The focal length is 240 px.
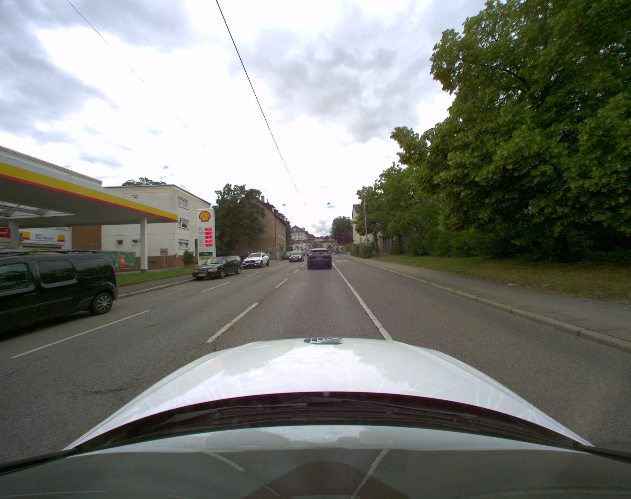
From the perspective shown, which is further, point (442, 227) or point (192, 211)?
point (192, 211)

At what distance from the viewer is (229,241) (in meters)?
52.3

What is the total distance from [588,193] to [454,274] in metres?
5.41

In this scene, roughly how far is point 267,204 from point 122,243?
29924 mm

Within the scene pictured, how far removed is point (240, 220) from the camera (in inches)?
1932

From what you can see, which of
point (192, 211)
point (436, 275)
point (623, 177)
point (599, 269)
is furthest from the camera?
point (192, 211)

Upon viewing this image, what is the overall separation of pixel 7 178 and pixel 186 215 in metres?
23.1

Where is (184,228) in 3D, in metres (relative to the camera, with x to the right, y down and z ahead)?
(-17.83, -2.48, 31.13)

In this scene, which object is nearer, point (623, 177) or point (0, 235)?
point (623, 177)

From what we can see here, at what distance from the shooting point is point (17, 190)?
11.4 m

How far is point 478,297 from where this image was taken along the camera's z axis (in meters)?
6.53

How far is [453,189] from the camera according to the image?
8663 millimetres

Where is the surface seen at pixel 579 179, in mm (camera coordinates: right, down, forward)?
(6815, -1785, 6210)

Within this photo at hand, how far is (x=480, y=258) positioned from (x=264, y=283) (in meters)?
12.9

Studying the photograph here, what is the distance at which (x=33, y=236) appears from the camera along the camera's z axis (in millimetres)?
25388

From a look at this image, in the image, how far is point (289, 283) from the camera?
11201 millimetres

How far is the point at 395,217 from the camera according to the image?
25.3m

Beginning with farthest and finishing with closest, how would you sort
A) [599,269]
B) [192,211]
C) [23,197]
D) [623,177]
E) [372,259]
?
[192,211] → [372,259] → [23,197] → [599,269] → [623,177]

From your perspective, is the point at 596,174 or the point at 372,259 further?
the point at 372,259

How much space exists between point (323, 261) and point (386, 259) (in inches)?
362

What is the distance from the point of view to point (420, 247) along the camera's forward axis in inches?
890

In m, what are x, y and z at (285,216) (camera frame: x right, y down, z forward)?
(-10.80, -9.70, 74.22)

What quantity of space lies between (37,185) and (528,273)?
2028 cm
